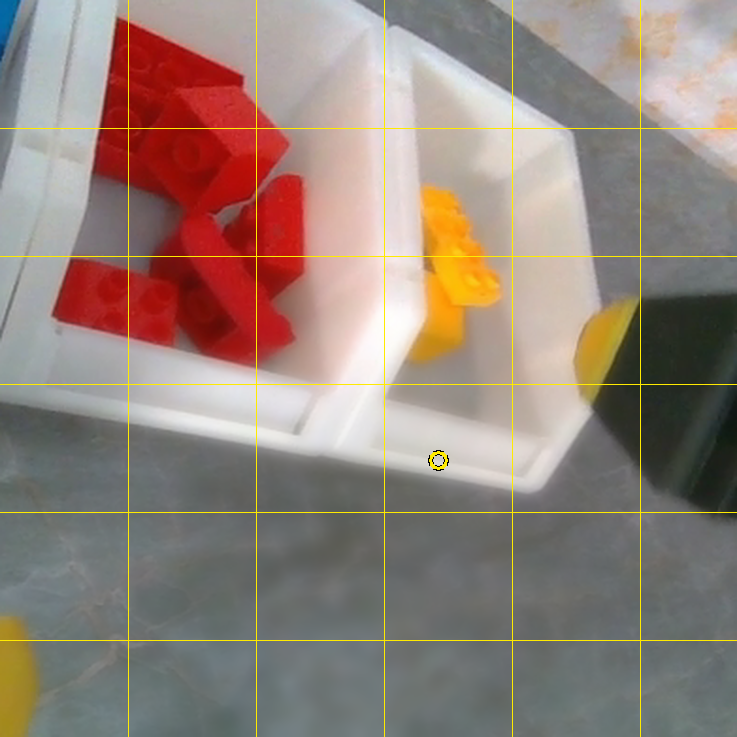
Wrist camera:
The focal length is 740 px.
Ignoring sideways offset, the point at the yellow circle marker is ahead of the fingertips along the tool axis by 19.6 cm.
